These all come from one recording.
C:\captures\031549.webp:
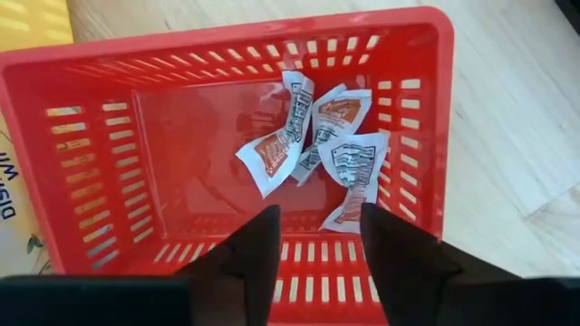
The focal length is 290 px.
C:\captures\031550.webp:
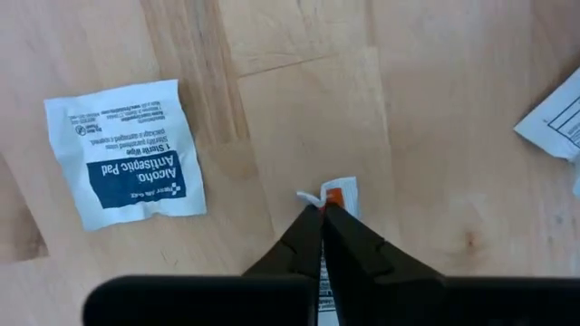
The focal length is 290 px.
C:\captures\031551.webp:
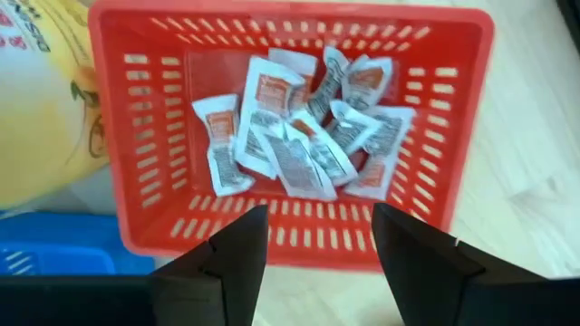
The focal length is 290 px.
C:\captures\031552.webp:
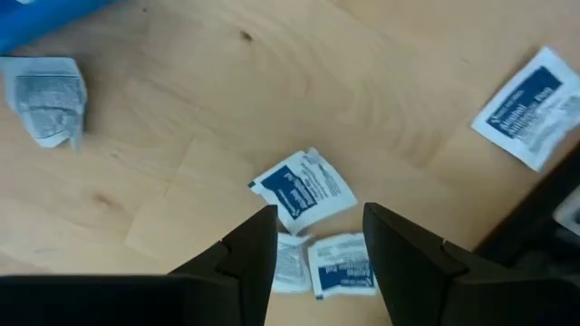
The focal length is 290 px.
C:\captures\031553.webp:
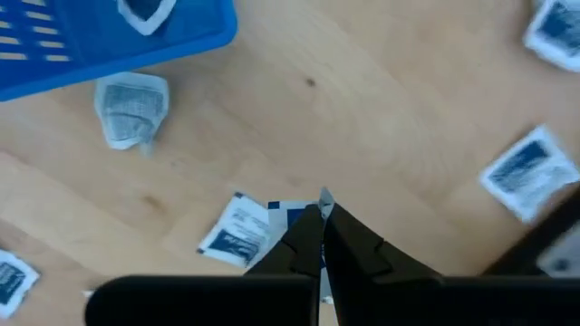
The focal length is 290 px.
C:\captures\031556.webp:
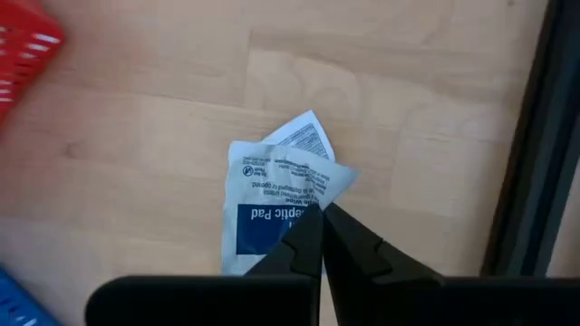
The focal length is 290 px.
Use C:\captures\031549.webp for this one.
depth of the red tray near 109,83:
13 cm
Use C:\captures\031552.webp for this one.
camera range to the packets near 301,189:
17 cm
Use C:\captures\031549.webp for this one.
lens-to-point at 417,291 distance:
7 cm
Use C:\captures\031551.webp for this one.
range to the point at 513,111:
17 cm
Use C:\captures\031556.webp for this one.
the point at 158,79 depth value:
18 cm
